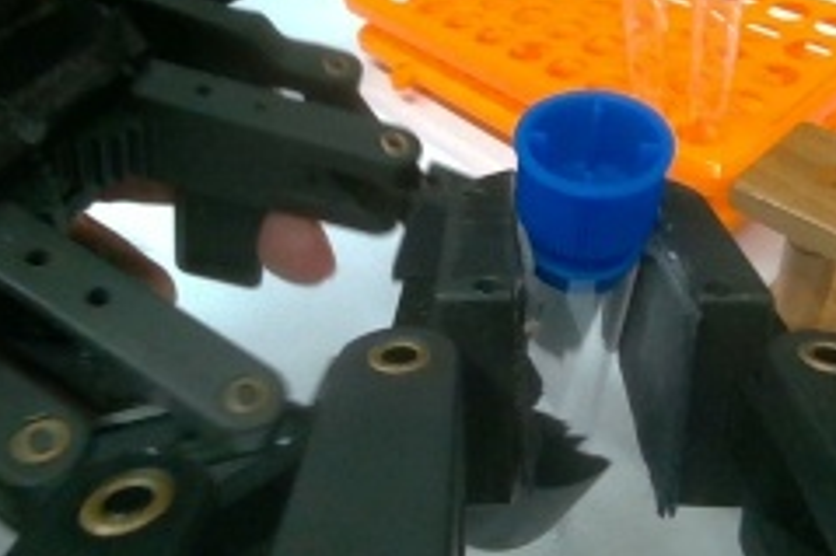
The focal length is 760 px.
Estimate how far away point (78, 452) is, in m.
0.09
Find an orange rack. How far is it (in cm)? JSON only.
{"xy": [487, 8], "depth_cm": 36.4}
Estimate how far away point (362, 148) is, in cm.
13.8
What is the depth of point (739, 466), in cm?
7.7
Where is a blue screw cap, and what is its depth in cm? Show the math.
Position in the image: (592, 138)
Opposite edges: (594, 92), (594, 284)
Span in pixels = 284 − 92 = 192 px
Real span ≈ 1.9 cm
Depth = focal length × real span / span in pixels = 760 × 1.9 / 192 = 7.5 cm
